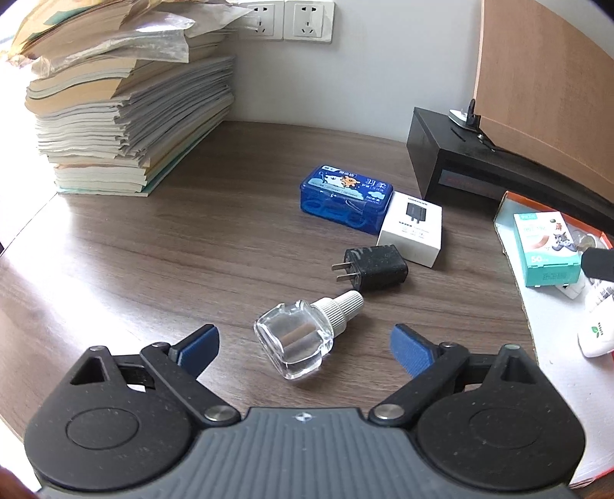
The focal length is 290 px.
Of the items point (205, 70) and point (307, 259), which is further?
point (205, 70)

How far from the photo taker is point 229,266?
0.791 feet

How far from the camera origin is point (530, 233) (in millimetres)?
249

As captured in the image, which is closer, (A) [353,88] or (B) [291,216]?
(B) [291,216]

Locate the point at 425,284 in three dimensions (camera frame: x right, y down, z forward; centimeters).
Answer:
(10.7, 2.0, 23.9)

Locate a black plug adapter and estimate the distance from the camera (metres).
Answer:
[374,268], 0.219 metres

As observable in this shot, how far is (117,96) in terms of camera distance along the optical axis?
216 millimetres

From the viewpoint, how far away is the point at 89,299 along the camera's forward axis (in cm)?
20.2

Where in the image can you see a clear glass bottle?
(293, 339)

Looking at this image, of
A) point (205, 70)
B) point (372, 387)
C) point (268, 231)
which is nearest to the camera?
point (372, 387)

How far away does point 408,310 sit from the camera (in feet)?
0.719

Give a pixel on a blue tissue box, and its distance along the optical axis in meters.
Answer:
(345, 197), 0.266 meters

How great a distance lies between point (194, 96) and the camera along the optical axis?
35.1 centimetres

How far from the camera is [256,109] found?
49.2 centimetres

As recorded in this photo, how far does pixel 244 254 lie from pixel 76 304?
0.552ft

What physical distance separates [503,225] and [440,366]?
325 millimetres

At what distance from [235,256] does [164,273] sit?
0.216ft

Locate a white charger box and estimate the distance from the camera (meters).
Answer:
(413,228), 0.251 meters

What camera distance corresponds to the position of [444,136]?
0.311 m

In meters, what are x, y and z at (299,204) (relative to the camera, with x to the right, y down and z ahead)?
(-0.006, -0.063, 0.308)

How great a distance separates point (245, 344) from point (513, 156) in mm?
419
